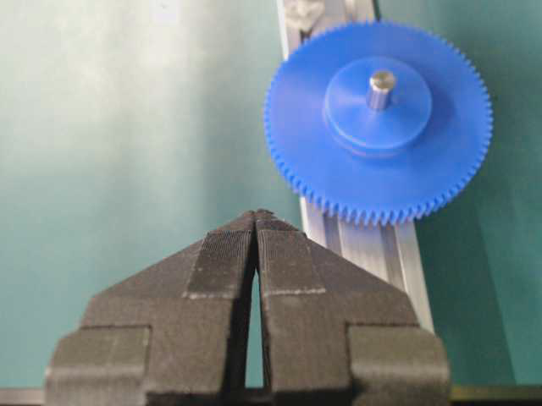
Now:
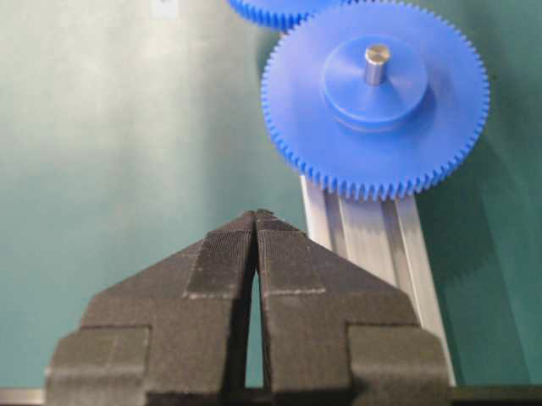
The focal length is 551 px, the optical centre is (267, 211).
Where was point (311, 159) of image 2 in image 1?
[312, 183]
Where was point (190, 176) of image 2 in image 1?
[188, 190]
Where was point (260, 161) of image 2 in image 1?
[259, 177]
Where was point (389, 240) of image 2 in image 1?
[388, 267]
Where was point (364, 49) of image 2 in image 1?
[369, 75]
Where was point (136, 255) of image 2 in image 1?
[132, 270]
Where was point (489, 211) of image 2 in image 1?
[487, 236]
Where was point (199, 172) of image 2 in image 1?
[197, 187]
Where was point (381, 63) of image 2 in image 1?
[386, 90]
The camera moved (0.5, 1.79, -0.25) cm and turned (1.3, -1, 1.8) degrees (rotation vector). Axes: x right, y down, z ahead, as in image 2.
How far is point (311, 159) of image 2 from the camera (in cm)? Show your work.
Match in image 1: (312, 183)
Lens distortion: small
With the camera's turn undone = (312, 183) rotated by (-1.3, 1, -1.8) degrees = (321, 194)
Disparity in y = 194 − 159 = 35 px
Pixels from centre = 194 − 211 = -17 px
Depth = (focal length × move down − pixels from centre × move ahead) ÷ disparity = (551 × 1.79 − (-17) × (-0.25)) ÷ 35 = (986.29 − 4.25) ÷ 35 = 982.04 ÷ 35 = 28.1 cm
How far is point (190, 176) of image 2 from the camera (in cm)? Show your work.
Match in image 1: (188, 190)
Lens distortion: small
With the camera's turn undone = (188, 190) rotated by (-1.3, 1, -1.8) degrees = (197, 205)
Disparity in y = 205 − 176 = 29 px
Pixels from centre = 205 − 211 = -6 px
Depth = (focal length × move down − pixels from centre × move ahead) ÷ disparity = (551 × 1.79 − (-6) × (-0.25)) ÷ 29 = (986.29 − 1.5) ÷ 29 = 984.79 ÷ 29 = 34.0 cm
